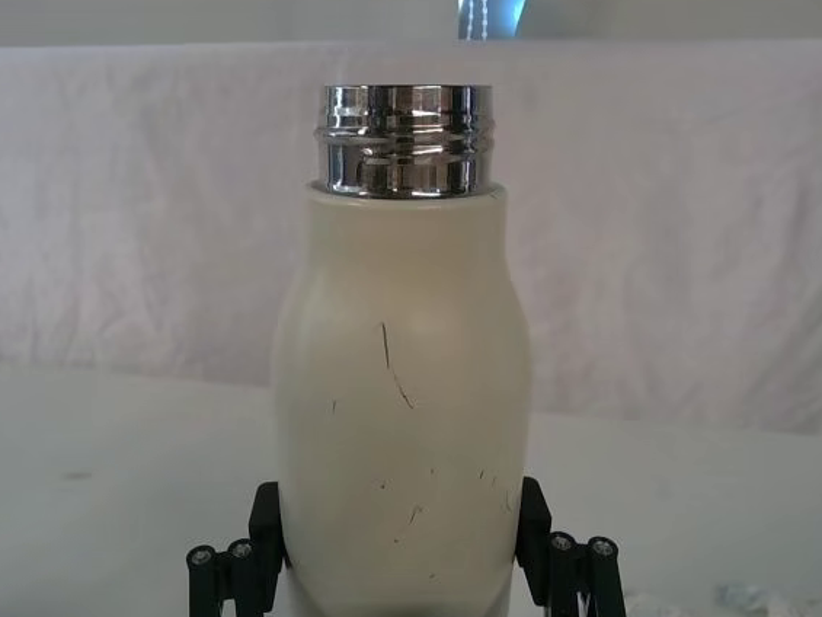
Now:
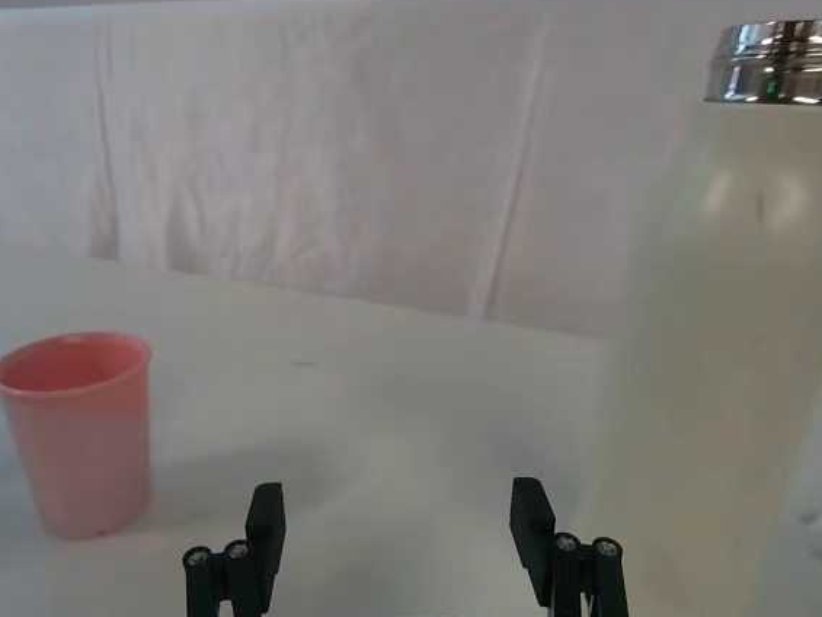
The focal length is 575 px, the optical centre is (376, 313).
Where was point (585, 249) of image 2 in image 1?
hidden
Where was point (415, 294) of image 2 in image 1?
[236, 363]
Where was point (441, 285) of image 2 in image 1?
[262, 352]
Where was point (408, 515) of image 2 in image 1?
out of view
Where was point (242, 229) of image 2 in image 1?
[39, 302]
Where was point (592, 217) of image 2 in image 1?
hidden
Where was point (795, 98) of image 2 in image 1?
moved
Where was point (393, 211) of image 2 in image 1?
[203, 277]
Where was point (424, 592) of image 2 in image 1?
out of view
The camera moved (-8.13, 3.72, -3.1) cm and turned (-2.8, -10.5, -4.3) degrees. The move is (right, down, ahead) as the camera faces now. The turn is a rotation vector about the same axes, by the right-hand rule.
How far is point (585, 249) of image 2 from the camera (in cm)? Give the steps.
Match in image 1: hidden, so can't triangulate
Estimated depth: about 56.7 cm
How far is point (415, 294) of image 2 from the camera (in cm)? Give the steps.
Match in image 1: (236, 363)
Lens distortion: small
Corrected for the turn = (236, 363) rotated by (2.8, 10.5, 4.3) degrees = (342, 327)
Disparity in x = 342 - 415 = -73 px
Pixels from centre = 342 - 376 = -34 px
Depth = (focal length * move right - pixels from centre * move ahead) / disparity = (575 * (-8.13) - (-34) * (-3.1)) / (-73) = (-4674.75 - 105.4) / (-73) = -4780.15 / (-73) = 65.5 cm
